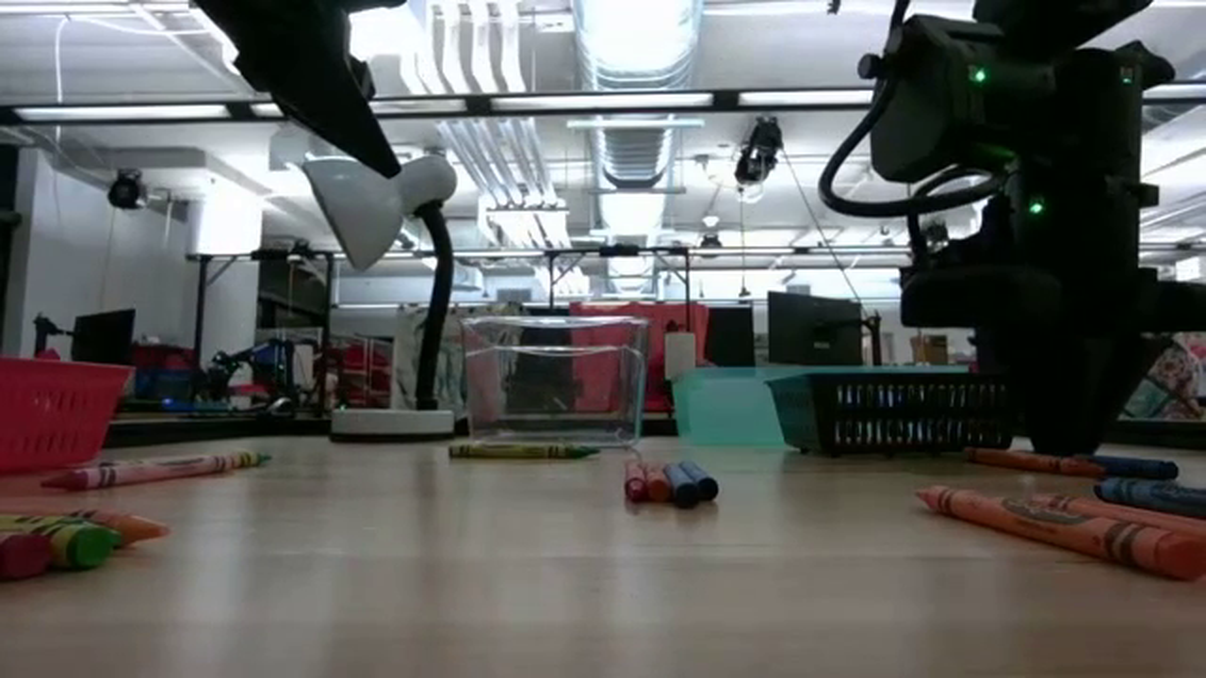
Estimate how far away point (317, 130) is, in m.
0.38
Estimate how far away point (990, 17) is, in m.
0.34
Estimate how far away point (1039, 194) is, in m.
0.31
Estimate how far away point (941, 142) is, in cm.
28.6
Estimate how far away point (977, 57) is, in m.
0.28
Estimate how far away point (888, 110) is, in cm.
31.0
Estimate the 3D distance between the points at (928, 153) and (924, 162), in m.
0.009
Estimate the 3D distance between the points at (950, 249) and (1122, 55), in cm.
11.9
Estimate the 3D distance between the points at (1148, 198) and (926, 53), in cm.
13.5
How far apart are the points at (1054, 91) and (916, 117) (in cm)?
6.3
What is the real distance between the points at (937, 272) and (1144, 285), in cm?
9.1
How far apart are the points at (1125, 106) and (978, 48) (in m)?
0.07
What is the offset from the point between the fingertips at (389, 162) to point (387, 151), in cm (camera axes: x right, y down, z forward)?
0.4, -0.2, -1.6
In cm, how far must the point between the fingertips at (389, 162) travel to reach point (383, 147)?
1.8
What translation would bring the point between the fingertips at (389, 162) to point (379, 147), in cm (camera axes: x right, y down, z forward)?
0.1, -0.4, -1.8
